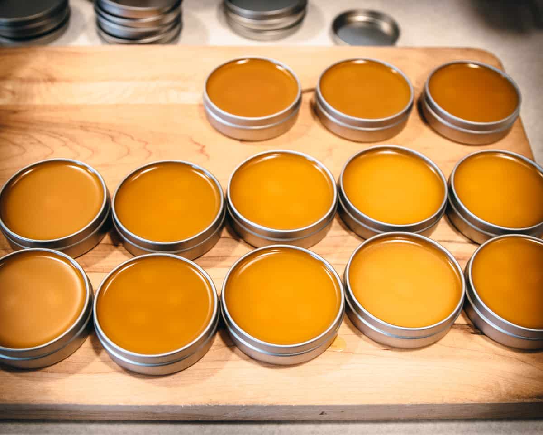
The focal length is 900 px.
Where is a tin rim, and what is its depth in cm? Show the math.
Pixel: (173, 351)
Edge pixels: (94, 320), (218, 301)
Apparent size = √((218 - 94)² + (320 - 301)²) = 125 px
Real size ≈ 7.0 cm
Distance = focal length × real size / apparent size = 900 × 7.0 / 125 = 50.4 cm
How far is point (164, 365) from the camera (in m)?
0.501
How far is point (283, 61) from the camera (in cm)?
65.5
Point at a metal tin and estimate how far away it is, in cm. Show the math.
Pixel: (169, 357)
Edge pixels: (108, 353), (217, 321)
Apparent size = √((217 - 108)² + (353 - 321)²) = 114 px
Real size ≈ 6.4 cm
Distance = focal length × real size / apparent size = 900 × 6.4 / 114 = 50.5 cm
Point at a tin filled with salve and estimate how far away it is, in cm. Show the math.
Pixel: (155, 313)
Edge pixels: (96, 331), (216, 296)
Apparent size = √((216 - 96)² + (331 - 296)²) = 125 px
Real size ≈ 7.2 cm
Distance = focal length × real size / apparent size = 900 × 7.2 / 125 = 51.8 cm
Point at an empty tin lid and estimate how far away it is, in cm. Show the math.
Pixel: (364, 28)
Edge pixels: (331, 26), (399, 30)
Apparent size = √((399 - 331)² + (30 - 26)²) = 68 px
Real size ≈ 5.8 cm
Distance = focal length × real size / apparent size = 900 × 5.8 / 68 = 76.8 cm
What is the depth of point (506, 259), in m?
0.547
